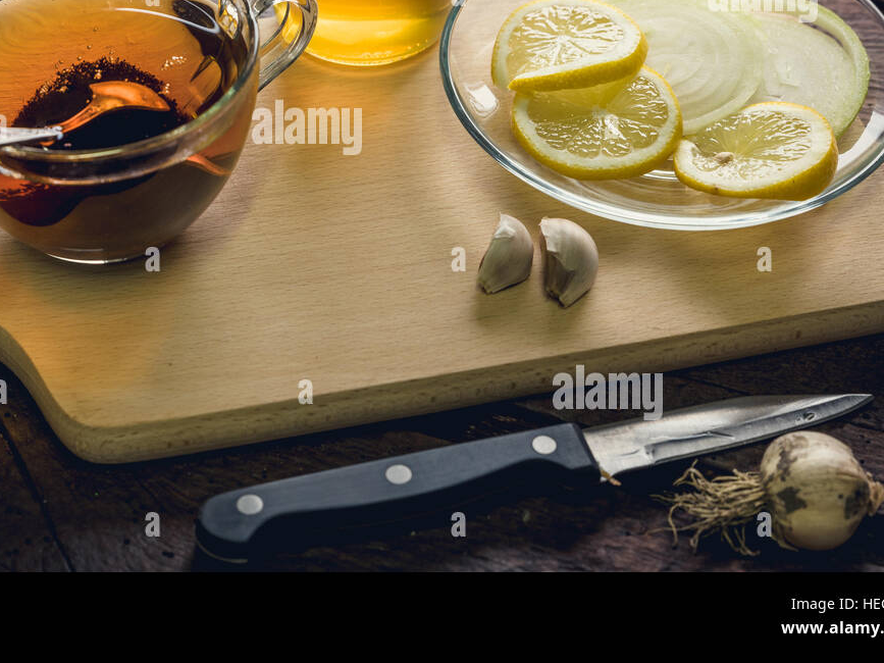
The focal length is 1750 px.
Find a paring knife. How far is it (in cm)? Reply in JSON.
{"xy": [494, 469], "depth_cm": 51.2}
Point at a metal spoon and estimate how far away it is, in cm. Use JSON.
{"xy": [83, 116], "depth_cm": 55.3}
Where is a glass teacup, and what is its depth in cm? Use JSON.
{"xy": [120, 65], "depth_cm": 56.9}
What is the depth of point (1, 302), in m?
0.559
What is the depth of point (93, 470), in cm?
53.7
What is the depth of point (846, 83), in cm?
60.2
